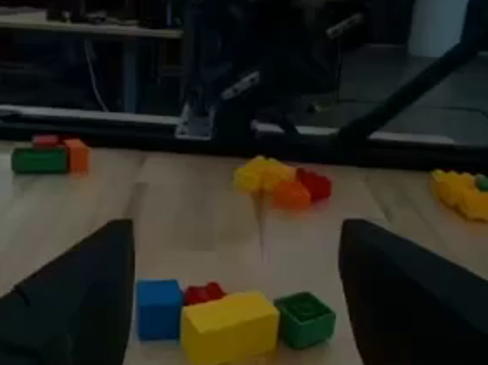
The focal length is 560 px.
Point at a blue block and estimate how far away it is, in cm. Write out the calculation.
Location: (158, 293)
Edge pixels: (159, 281), (159, 339)
Size in the image = 339 − 281 = 58 px
Physical size ≈ 4.0 cm
Depth = focal length × physical size ÷ size in the image = 560 × 4.0 ÷ 58 = 38.6 cm
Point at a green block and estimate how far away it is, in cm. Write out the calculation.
Location: (307, 319)
Edge pixels: (281, 324), (335, 314)
Size in the image = √((335 − 281)² + (324 − 314)²) = 55 px
Physical size ≈ 3.8 cm
Depth = focal length × physical size ÷ size in the image = 560 × 3.8 ÷ 55 = 38.7 cm
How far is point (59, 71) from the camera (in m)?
3.588
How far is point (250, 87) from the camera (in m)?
0.609
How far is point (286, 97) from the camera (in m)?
0.607
